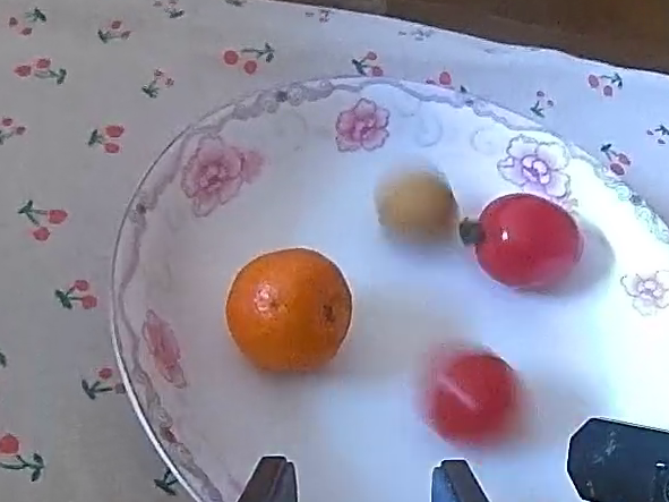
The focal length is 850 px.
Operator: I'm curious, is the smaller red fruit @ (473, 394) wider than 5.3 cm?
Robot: No
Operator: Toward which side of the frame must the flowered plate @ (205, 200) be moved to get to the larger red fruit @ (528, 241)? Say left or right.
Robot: Right
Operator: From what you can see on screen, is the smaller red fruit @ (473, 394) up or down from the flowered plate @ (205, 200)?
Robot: Down
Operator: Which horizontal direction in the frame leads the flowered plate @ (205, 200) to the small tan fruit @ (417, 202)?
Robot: Right
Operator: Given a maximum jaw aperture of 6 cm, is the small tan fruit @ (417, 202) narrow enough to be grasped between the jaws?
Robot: Yes
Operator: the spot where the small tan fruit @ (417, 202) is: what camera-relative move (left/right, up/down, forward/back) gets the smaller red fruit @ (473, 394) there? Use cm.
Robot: Left 1.4 cm, up 5.8 cm, forward 3.9 cm
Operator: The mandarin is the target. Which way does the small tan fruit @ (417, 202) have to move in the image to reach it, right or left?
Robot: Left
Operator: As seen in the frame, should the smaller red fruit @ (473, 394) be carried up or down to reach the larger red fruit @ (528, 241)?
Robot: Up
